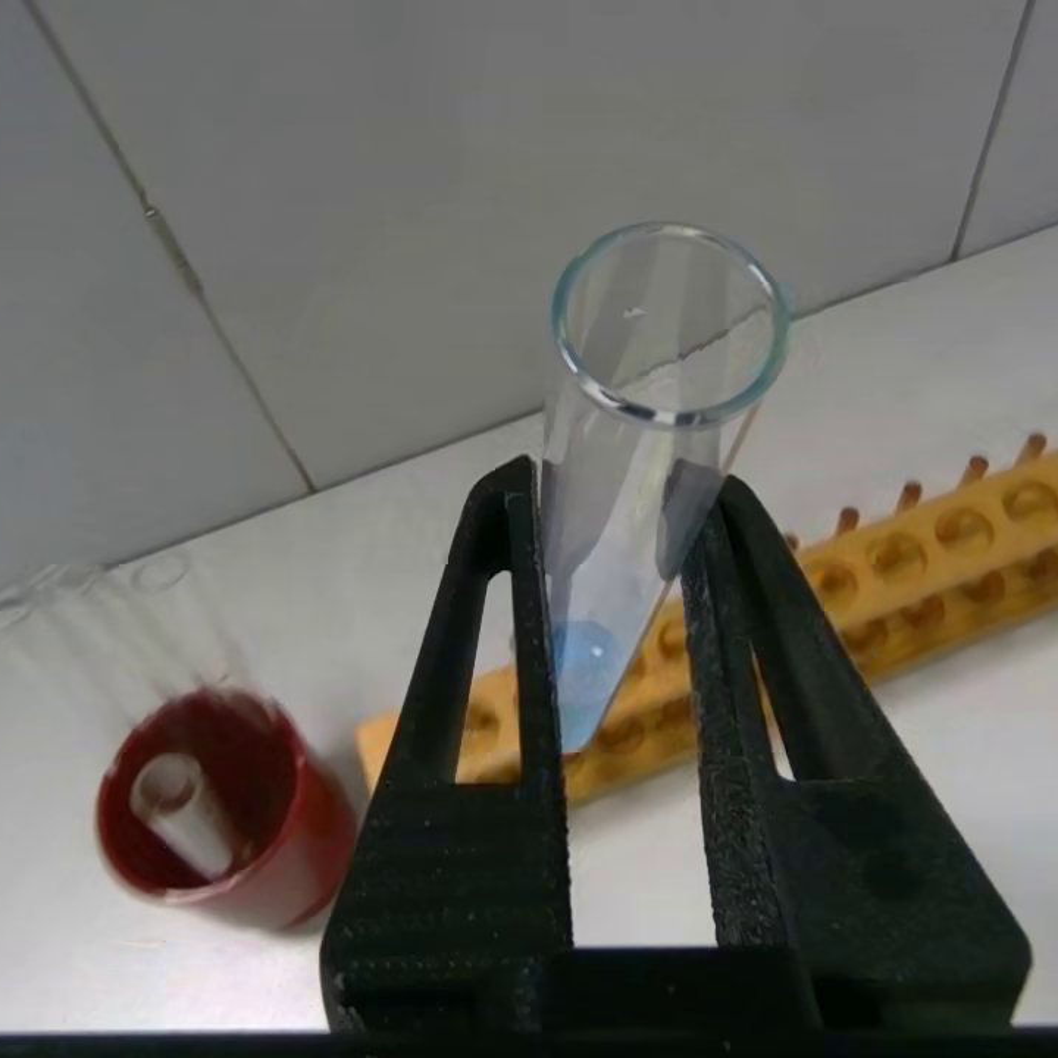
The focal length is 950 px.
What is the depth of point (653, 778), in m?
0.42
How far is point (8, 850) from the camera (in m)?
0.45
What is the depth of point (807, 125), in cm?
44.8
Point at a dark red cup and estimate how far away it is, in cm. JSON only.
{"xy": [219, 725], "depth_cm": 38.1}
